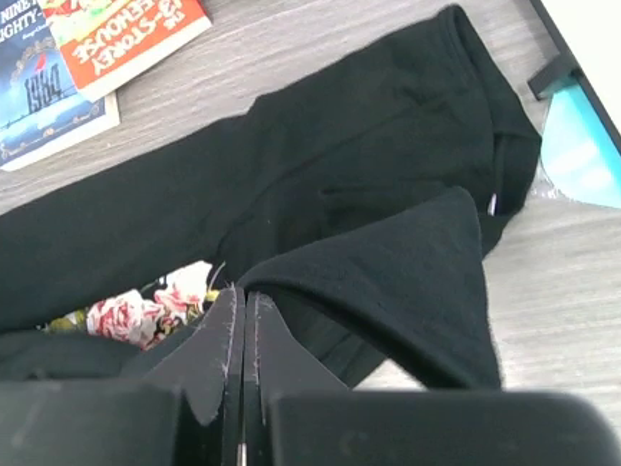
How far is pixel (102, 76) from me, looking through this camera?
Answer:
47.2 cm.
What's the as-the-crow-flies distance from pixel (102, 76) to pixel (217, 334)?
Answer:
42.8 cm.
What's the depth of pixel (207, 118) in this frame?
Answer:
47.7 cm.
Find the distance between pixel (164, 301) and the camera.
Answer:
46.5 cm.
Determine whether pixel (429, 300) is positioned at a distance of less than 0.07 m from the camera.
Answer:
Nope.
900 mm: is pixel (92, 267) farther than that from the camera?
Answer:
Nope.
